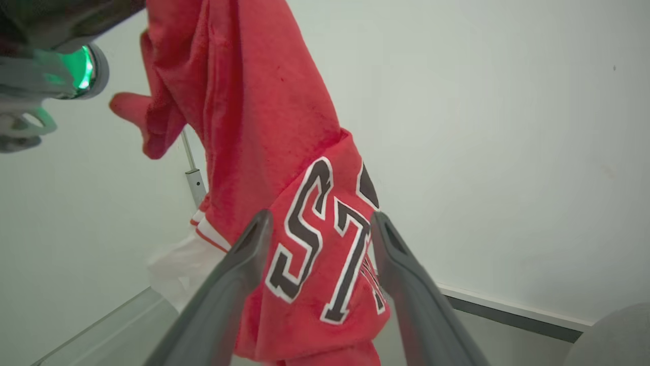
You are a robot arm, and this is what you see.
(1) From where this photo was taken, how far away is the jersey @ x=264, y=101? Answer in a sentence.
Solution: I'd estimate 11.0 cm.
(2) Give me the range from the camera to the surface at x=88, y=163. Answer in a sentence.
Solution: The camera is 57.2 cm from the surface at x=88, y=163.
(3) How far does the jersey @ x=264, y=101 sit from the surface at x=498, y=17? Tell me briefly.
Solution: Best guess: 51.8 cm.
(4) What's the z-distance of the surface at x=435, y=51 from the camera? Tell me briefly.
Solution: Roughly 47.4 cm.
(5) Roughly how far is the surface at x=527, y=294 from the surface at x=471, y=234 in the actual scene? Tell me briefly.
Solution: About 19.8 cm, straight-line.
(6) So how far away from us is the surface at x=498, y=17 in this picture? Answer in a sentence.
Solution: I'd say 40.4 cm.
